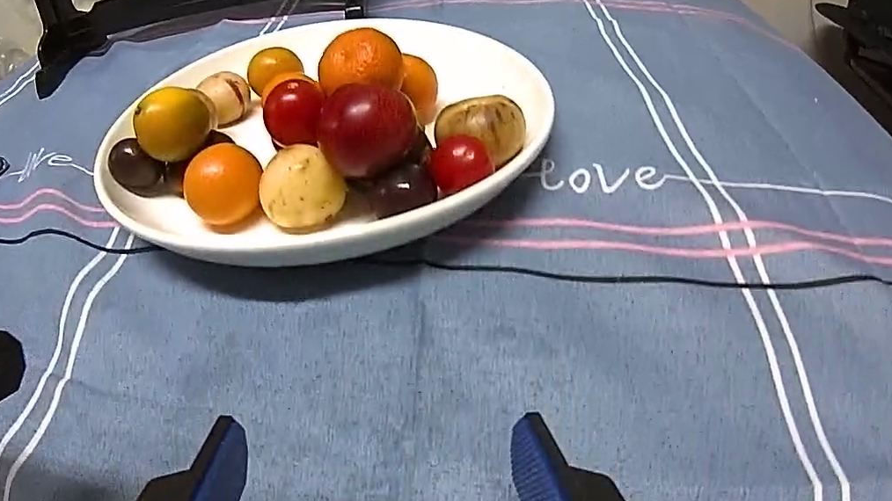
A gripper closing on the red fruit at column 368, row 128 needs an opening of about 0.041m.
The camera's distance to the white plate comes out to 0.323m.
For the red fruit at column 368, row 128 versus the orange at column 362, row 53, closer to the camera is the red fruit.
